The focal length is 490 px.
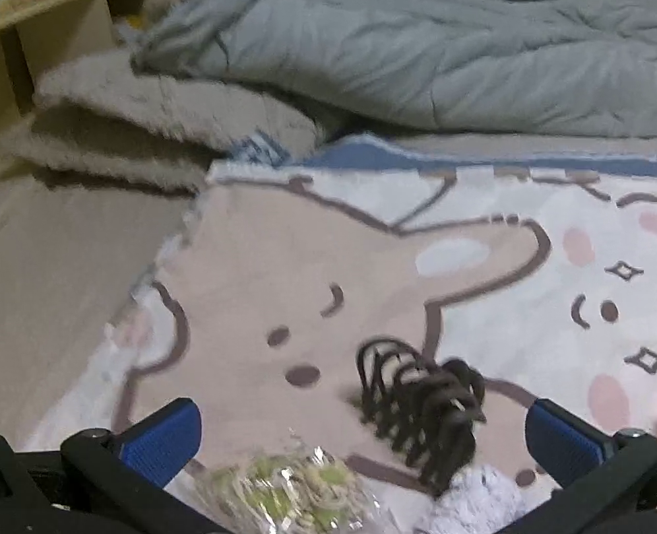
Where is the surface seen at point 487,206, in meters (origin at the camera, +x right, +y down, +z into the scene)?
(0.154, -0.060, 0.461)

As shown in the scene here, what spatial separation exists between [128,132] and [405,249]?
0.43 m

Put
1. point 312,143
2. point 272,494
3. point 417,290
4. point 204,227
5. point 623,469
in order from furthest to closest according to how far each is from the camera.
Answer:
point 312,143 → point 204,227 → point 417,290 → point 272,494 → point 623,469

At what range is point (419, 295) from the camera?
1.284 feet

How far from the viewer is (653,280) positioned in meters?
0.35

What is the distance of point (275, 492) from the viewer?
0.24 metres

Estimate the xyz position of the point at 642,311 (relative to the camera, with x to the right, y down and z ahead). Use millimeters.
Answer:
(244, 33, 327)

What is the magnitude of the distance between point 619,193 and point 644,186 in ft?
0.14

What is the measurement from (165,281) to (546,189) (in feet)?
1.23

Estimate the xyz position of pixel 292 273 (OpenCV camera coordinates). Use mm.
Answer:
(-32, 6, 433)

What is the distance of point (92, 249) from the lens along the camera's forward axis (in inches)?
21.09

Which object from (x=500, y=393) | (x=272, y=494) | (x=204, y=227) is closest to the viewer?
(x=272, y=494)

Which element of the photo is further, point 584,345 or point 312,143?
point 312,143

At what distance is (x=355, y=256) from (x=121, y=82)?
414mm

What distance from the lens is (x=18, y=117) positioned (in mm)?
898

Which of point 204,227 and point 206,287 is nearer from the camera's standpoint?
point 206,287

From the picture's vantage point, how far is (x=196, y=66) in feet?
1.93

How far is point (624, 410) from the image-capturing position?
26.4cm

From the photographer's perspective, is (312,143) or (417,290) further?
(312,143)

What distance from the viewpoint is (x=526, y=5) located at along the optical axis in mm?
774

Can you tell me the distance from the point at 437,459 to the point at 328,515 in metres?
0.07

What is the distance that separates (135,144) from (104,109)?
0.07 meters

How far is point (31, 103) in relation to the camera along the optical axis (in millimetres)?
938
